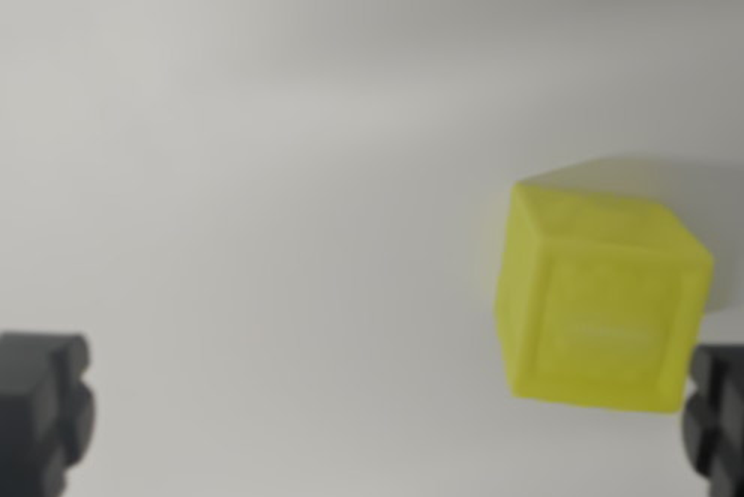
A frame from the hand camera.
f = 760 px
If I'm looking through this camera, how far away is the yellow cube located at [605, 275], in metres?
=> 0.231
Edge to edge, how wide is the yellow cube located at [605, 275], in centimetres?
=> 7.0
